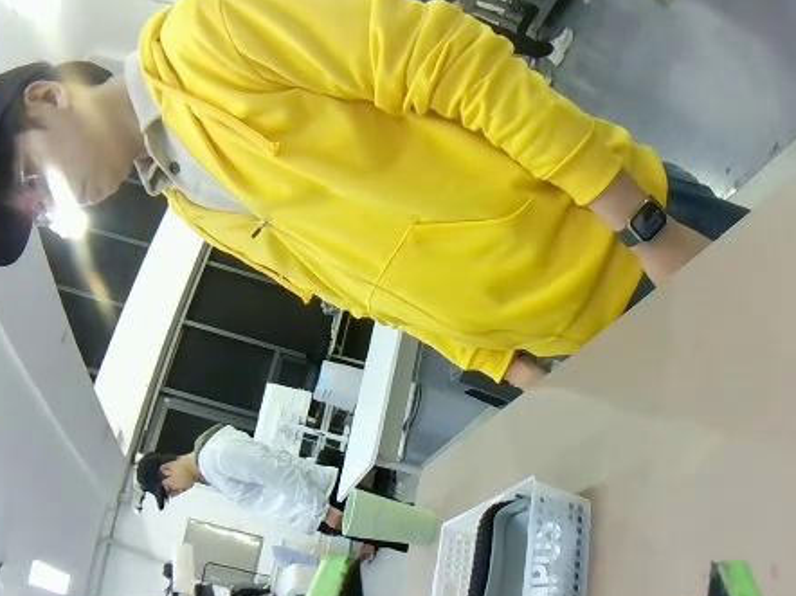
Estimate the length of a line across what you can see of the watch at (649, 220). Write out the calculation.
Real span ≈ 5.8 cm
Endpoints: (628, 246), (662, 206)
Apparent span = √((662 - 628)² + (246 - 206)²) = 52 px
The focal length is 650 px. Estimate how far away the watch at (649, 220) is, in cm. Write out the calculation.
Depth = focal length · real span / apparent span = 650 · 5.8 / 52 = 72.5 cm
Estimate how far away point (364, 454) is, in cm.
221.0
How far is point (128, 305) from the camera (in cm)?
462.1
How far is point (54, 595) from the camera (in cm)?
333.4
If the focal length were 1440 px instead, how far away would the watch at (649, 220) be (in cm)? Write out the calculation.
Depth = focal length · real span / apparent span = 1440 · 5.8 / 52 = 160.6 cm
